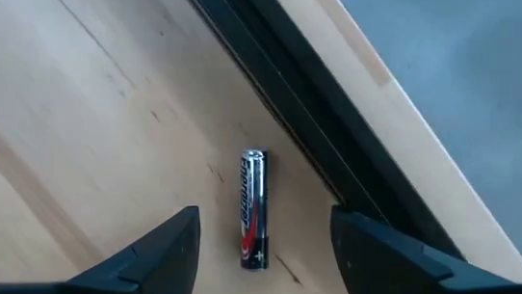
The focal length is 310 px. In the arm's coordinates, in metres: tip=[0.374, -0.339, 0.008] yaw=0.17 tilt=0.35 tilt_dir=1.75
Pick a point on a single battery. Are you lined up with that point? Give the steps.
Single battery: pixel (252, 210)
Where the gripper would land: (270, 216)
Gap right in the picture ≈ -0.006 m
Gap up in the picture ≈ 0.002 m
Picture right, in the arm's axes = (cos(yaw), sin(yaw)) = (cos(0.17), sin(0.17)) = (0.986, 0.169)
Picture up, in the arm's axes = (-sin(yaw), cos(yaw)) = (-0.169, 0.986)
Move = gap right × picture right + gap up × picture up = -0.006 × (0.986, 0.169) + 0.002 × (-0.169, 0.986) = (-0.006, 0.001) m
New position = tip + move = (0.374, -0.339) + (-0.006, 0.001) = (0.368, -0.338) m
Length of the move = √((-0.006)² + 0.001²) = 0.006 m
Lined up (within 0.02 m)? 0.006 < 0.02, so yes
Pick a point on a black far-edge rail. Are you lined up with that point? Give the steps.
Black far-edge rail: pixel (298, 106)
Where the gripper would land: (270, 216)
Gap right in the picture ≈ 0.009 m
Gap up in the picture ≈ 0.038 m
Picture right, in the arm's axes = (cos(yaw), sin(yaw)) = (cos(0.17), sin(0.17)) = (0.986, 0.169)
Picture up, in the arm's axes = (-sin(yaw), cos(yaw)) = (-0.169, 0.986)
Move = gap right × picture right + gap up × picture up = 0.009 × (0.986, 0.169) + 0.038 × (-0.169, 0.986) = (0.002, 0.039) m
New position = tip + move = (0.374, -0.339) + (0.002, 0.039) = (0.376, -0.300) m
Length of the move = √(0.002² + 0.039²) = 0.039 m
Lined up (within 0.02 m)? 0.039 ≥ 0.02, so no
